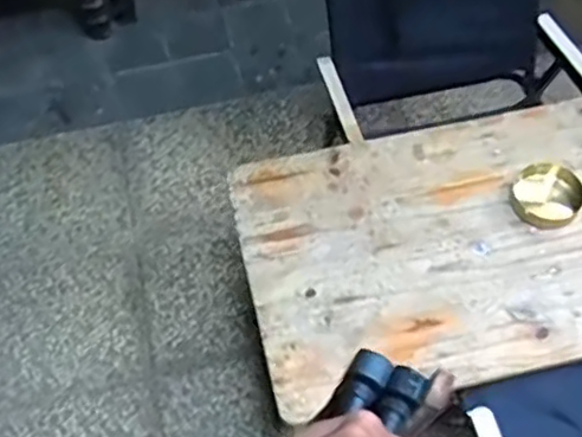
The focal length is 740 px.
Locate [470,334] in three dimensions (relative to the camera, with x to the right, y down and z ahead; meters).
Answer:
(0.277, 0.179, 1.151)

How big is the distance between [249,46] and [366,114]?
476mm

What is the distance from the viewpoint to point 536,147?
1364 mm

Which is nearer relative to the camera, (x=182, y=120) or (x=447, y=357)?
(x=447, y=357)

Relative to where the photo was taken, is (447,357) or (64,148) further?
(64,148)

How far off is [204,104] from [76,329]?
74.6cm

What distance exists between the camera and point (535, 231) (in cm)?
125.5

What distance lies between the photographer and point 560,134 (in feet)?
4.484

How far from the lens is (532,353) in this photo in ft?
3.715

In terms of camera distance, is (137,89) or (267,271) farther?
(137,89)

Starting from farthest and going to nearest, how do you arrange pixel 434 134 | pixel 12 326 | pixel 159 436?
pixel 12 326
pixel 159 436
pixel 434 134

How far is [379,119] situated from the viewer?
201.8 cm

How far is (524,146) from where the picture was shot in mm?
1367

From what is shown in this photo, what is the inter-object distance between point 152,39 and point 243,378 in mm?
1124

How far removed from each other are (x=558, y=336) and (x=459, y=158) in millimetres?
368

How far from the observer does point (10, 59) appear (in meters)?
2.196

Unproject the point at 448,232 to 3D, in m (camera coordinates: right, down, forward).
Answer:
(0.266, 0.024, 1.254)

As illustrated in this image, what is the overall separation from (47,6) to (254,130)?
69.9 centimetres

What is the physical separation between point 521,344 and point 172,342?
2.735 ft

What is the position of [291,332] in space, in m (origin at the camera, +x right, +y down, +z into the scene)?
(0.001, 0.178, 1.160)

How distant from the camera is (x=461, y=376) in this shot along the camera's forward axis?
3.651 feet

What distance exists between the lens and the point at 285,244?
4.124 feet

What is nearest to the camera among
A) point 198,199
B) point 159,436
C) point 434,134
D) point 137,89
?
point 434,134
